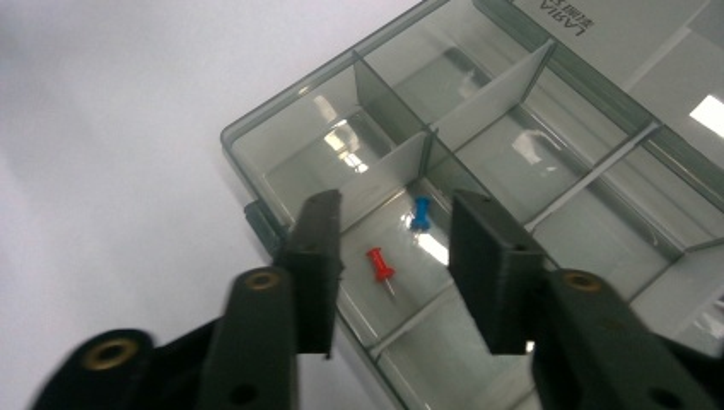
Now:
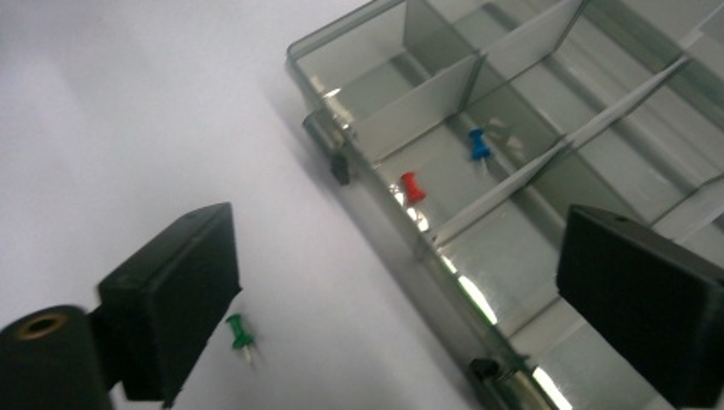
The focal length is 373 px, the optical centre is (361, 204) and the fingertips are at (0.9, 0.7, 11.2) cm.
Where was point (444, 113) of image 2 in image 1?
[404, 181]
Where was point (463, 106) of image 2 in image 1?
[424, 171]
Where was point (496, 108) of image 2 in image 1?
[449, 175]
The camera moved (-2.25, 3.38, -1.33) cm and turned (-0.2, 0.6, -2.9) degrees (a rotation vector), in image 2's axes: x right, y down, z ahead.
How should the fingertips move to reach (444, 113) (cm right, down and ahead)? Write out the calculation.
Match in image 1: (404, 181)
Lens distortion: small
Corrected for the turn = (404, 181) rotated by (0.2, -0.6, 2.9) degrees = (401, 182)
Disparity in y = 182 - 113 = 69 px
Pixels from centre = 182 - 204 = -22 px
Depth = (focal length · move down - pixels from centre · move ahead) / disparity = (373 · 3.38 - (-22) · (-1.33)) / 69 = (1260.74 - 29.26) / 69 = 1231.48 / 69 = 17.8 cm
Right of the camera = (x - centre x) · depth / focal length = (444 - 361) · 17.8 / 373 = 4.0 cm
Down from the camera = (y - centre y) · depth / focal length = (113 - 204) · 17.8 / 373 = -4.3 cm
From the fingertips = (right, down, depth) - fingertips = (4.0, -4.3, 17.8) - (0.9, 0.7, 11.2) = (3.1, -5.0, 6.6) cm
If I closed now, would that point be between the fingertips? no
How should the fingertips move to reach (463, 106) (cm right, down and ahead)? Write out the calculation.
Match in image 1: (424, 171)
Lens distortion: small
Corrected for the turn = (424, 171) rotated by (0.2, -0.6, 2.9) degrees = (422, 173)
Disparity in y = 173 - 106 = 67 px
Pixels from centre = 173 - 204 = -31 px
Depth = (focal length · move down - pixels from centre · move ahead) / disparity = (373 · 3.38 - (-31) · (-1.33)) / 67 = (1260.74 - 41.23) / 67 = 1219.51 / 67 = 18.2 cm
Right of the camera = (x - centre x) · depth / focal length = (463 - 361) · 18.2 / 373 = 5.0 cm
Down from the camera = (y - centre y) · depth / focal length = (106 - 204) · 18.2 / 373 = -4.8 cm
From the fingertips = (right, down, depth) - fingertips = (5.0, -4.8, 18.2) - (0.9, 0.7, 11.2) = (4.1, -5.5, 7.0) cm
If I closed now, would that point be between the fingertips? no
